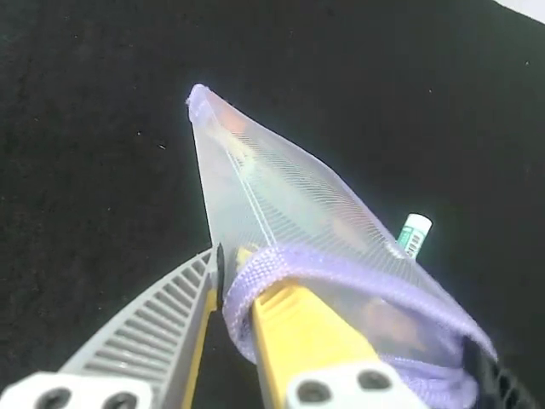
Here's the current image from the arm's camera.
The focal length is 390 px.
- Camera-to-point (201, 296) range?
1. 16 cm
2. 11 cm
- 2. 11 cm
- What's the distance from my viewpoint to point (410, 364)?
1. 29 cm
2. 20 cm
3. 14 cm
- 3. 14 cm
- How far is point (62, 63) from me, looking through this camera?
1. 29 cm
2. 14 cm
3. 6 cm
4. 3 cm
- 1. 29 cm
- Which one's nearer, point (18, 102) or point (455, 182)?
1. point (455, 182)
2. point (18, 102)
- 2. point (18, 102)
